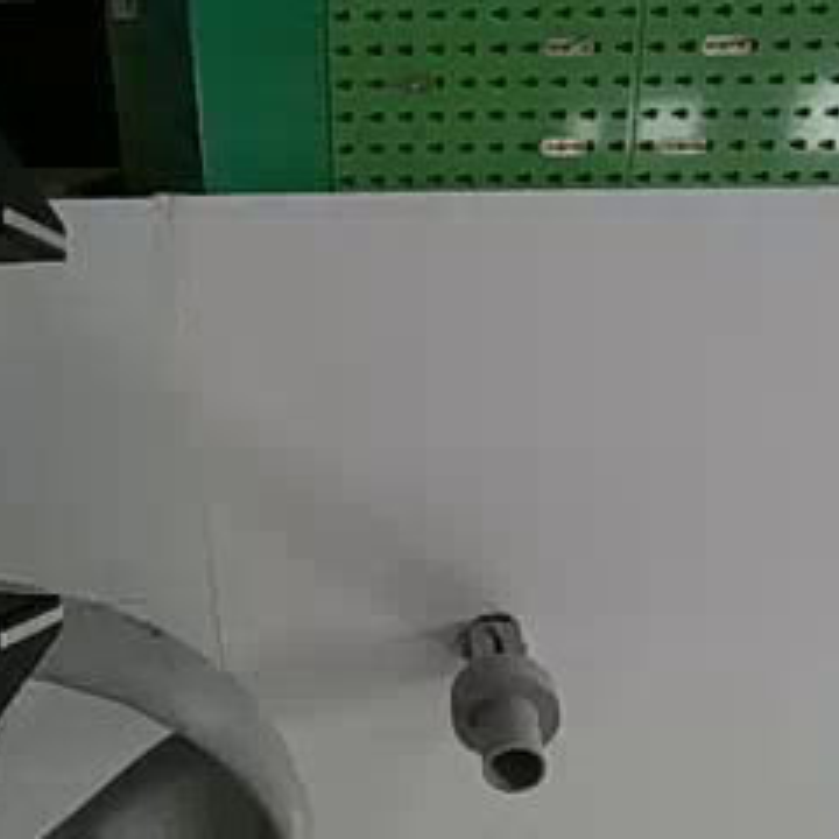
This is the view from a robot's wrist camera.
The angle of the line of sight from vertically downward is 22 degrees.
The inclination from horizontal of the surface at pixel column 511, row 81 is 1 degree.
